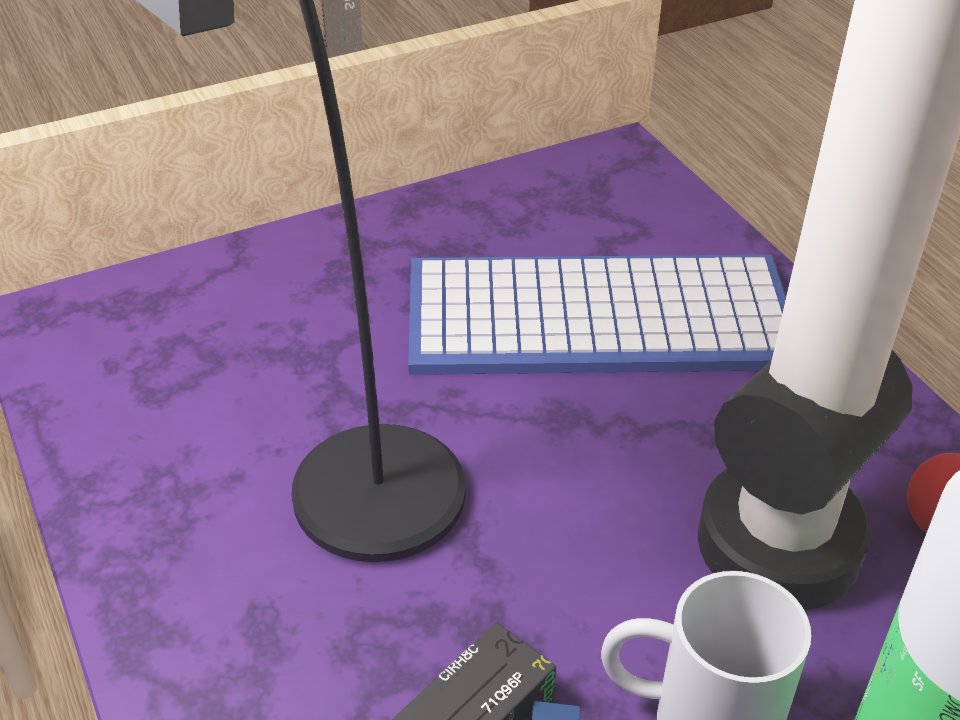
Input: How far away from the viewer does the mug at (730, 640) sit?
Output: 0.729 metres
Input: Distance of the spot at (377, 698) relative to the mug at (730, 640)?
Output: 0.211 metres
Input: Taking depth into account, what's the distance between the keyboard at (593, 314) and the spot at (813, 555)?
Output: 0.279 metres
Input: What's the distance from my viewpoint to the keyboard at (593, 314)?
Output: 0.977 metres
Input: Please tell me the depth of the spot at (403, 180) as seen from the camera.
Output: 1.130 metres
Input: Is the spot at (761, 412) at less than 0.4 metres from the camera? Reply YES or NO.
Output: NO
